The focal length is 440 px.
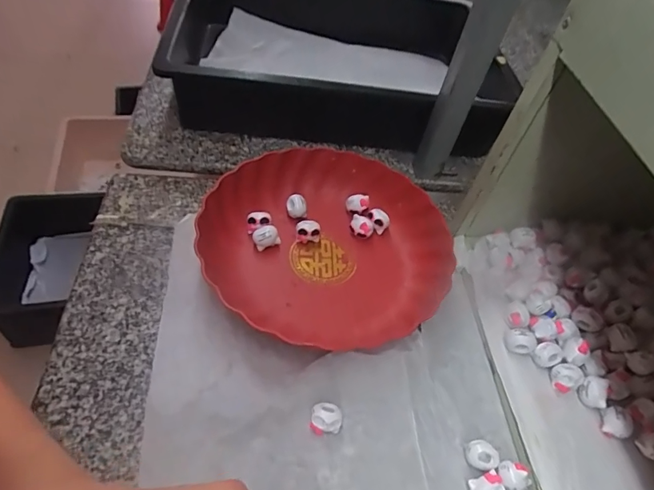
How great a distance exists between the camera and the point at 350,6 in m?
0.825

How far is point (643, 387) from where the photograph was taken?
390 mm

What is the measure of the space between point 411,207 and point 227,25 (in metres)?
0.477

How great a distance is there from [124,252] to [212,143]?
0.185 meters

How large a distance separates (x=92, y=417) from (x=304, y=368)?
0.167 meters

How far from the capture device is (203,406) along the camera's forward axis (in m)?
0.336

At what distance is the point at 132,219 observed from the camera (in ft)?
1.516

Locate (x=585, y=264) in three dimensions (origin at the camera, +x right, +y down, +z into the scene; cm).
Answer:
(26.4, 2.0, 44.6)

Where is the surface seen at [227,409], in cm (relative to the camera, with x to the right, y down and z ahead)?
(-7.8, 12.9, 34.2)

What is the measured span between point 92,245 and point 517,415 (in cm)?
42.6

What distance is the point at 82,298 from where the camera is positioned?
39.5 centimetres

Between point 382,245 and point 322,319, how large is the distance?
12.3 cm

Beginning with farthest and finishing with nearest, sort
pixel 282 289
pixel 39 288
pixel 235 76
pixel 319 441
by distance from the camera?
pixel 39 288 → pixel 235 76 → pixel 282 289 → pixel 319 441

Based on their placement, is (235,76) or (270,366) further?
(235,76)

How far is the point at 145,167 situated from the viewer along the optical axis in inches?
20.55

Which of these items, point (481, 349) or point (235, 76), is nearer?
point (481, 349)

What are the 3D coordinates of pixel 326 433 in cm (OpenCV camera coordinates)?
(-0.1, 15.1, 34.8)

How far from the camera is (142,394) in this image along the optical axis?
35.0cm

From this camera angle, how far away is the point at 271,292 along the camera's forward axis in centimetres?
42.7

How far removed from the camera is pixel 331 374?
373 mm

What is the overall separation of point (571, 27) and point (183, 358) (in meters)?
0.396

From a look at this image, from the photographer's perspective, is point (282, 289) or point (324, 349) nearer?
point (324, 349)

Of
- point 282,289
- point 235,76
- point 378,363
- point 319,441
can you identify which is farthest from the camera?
point 235,76
